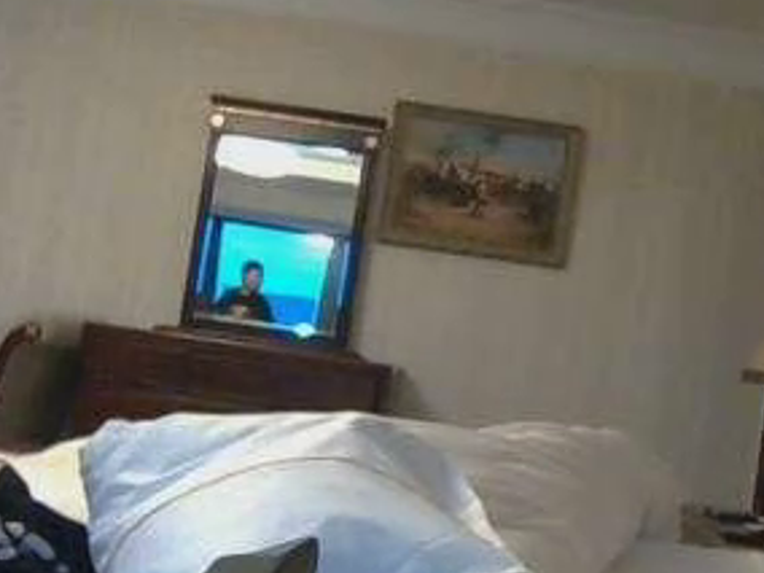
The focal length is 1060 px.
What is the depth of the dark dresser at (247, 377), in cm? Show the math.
Actual size ≈ 113.1 cm
Opposite edges: (79, 377), (388, 377)
Size in the image = 388 - 79 = 309 px
Depth = focal length * actual size / size in the image = 1060 * 113.1 / 309 = 388.0 cm
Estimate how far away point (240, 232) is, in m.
4.349
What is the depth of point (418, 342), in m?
4.379
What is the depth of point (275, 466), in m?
0.974
